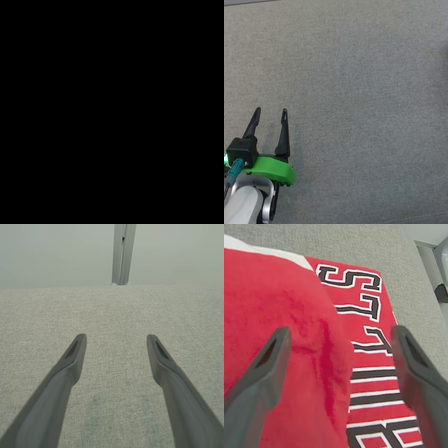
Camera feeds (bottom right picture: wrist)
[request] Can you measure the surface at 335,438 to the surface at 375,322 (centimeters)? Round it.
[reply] I'd say 9 cm.
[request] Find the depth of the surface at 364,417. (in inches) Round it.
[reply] The depth is 6 in.
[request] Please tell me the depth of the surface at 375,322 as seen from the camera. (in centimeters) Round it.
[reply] It's roughly 20 cm from the lens.
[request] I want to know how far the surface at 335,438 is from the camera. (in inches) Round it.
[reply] Maybe 5 in.
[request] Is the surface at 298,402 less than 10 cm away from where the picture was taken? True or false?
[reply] False
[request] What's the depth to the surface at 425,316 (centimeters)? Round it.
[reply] Looks like 25 cm.
